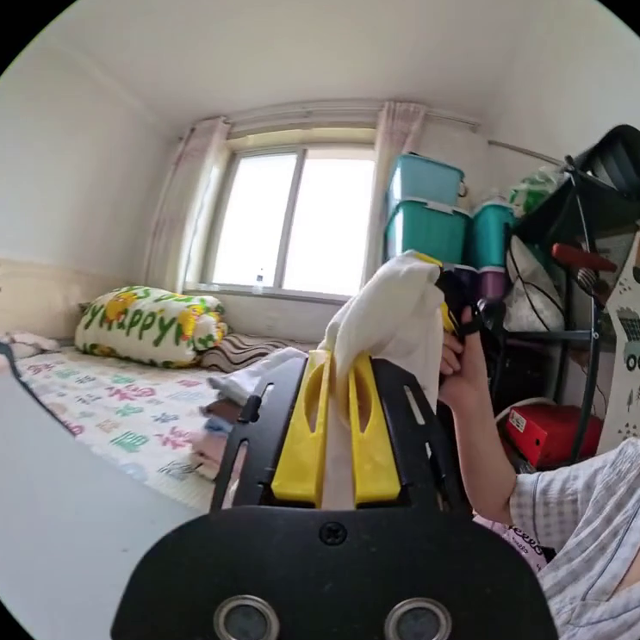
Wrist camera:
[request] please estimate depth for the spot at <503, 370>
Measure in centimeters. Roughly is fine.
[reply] 94 centimeters.
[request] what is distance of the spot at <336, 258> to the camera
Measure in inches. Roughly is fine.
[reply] Maybe 83 inches.
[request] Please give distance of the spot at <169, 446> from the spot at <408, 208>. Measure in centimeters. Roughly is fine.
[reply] 146 centimeters or so.
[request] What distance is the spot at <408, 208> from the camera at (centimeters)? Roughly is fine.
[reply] 118 centimeters from the camera.
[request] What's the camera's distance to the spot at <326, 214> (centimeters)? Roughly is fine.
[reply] About 218 centimeters from the camera.
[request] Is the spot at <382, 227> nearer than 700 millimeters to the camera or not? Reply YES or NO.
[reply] NO
